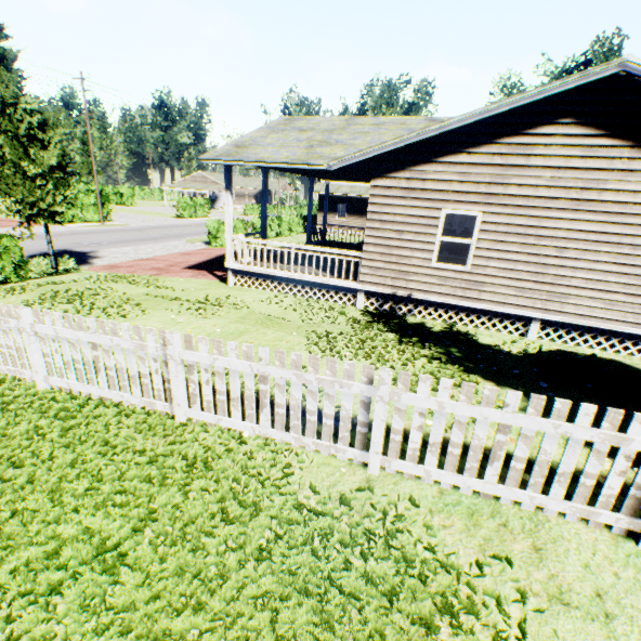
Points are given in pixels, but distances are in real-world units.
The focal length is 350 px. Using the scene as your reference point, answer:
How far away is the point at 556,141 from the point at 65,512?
11.3 metres

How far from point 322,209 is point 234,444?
34.8 metres

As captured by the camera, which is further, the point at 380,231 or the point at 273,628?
the point at 380,231

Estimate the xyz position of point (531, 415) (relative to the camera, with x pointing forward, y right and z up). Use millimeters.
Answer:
(3083, 1870, -844)

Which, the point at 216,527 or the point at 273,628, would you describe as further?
the point at 216,527

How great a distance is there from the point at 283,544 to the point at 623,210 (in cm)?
1031

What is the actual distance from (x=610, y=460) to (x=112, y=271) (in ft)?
59.5

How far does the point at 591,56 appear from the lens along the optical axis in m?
77.3

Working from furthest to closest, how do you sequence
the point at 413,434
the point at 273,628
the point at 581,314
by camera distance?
the point at 581,314 → the point at 413,434 → the point at 273,628

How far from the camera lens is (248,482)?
3.41 metres

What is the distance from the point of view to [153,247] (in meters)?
23.3

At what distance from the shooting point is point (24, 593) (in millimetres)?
2290

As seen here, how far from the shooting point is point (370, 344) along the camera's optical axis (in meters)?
6.84

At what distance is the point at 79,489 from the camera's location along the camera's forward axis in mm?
3276

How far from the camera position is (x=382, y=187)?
10063mm

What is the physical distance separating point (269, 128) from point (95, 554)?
14.8 metres

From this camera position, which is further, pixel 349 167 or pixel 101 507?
pixel 349 167

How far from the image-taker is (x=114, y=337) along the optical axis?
4330 mm

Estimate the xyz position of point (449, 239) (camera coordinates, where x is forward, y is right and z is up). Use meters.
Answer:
(9.87, 3.65, 2.27)

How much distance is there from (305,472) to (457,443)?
1571 millimetres

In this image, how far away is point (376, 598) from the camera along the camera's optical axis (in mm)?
2456

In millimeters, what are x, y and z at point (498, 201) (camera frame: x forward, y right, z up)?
(9172, 4651, 3095)

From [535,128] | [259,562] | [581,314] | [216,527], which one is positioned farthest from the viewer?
[581,314]
